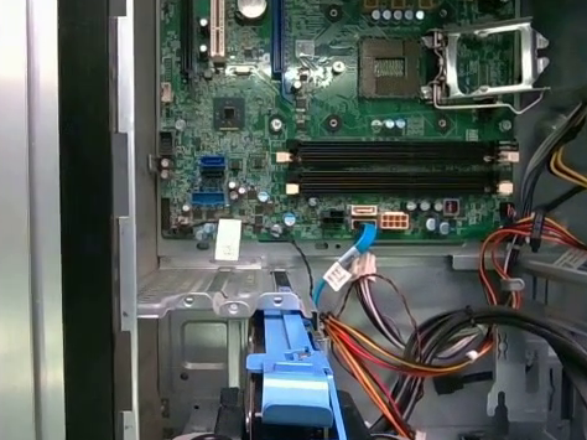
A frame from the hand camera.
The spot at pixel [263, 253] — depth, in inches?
13.7in

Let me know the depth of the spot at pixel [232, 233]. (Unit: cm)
28.2cm

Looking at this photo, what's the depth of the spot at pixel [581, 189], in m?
0.364m

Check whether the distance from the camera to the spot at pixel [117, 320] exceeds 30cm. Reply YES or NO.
NO

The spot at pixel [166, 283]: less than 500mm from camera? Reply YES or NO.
YES

